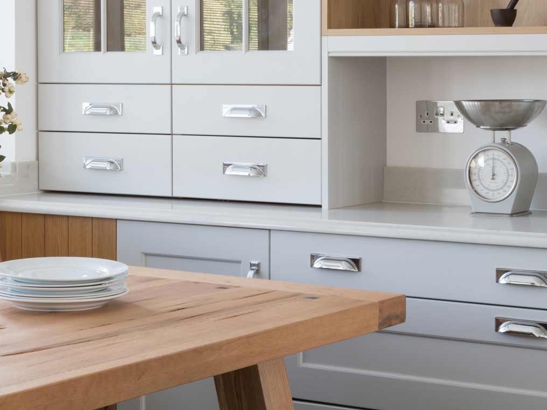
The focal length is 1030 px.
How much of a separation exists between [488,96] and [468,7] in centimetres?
28

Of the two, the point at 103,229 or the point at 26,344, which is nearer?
the point at 26,344

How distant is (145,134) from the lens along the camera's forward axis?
3295 mm

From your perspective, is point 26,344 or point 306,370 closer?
point 26,344

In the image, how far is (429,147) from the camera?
328 cm

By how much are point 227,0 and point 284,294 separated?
4.67 feet

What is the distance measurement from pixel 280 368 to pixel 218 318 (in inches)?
9.4

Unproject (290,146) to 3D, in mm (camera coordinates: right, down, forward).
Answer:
(51, -175, 3065)

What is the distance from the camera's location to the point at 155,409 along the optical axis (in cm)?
303

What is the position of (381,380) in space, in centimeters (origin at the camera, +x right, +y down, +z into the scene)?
(28, 46, 269)

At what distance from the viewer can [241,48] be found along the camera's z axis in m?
3.11

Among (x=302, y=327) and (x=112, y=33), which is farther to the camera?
(x=112, y=33)

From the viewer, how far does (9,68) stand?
3.42 m

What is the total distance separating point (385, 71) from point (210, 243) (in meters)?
0.86

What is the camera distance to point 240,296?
6.36 feet

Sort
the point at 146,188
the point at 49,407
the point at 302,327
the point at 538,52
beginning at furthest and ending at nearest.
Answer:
1. the point at 146,188
2. the point at 538,52
3. the point at 302,327
4. the point at 49,407

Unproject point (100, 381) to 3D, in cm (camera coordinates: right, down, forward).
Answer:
(-23, 24, 140)

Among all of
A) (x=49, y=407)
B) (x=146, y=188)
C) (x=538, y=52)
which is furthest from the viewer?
(x=146, y=188)

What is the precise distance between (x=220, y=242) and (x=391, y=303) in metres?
1.08

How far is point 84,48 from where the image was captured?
3393 millimetres

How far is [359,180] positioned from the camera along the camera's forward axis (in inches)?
126

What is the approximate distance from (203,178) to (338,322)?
1492mm

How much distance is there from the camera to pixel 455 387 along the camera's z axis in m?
2.59
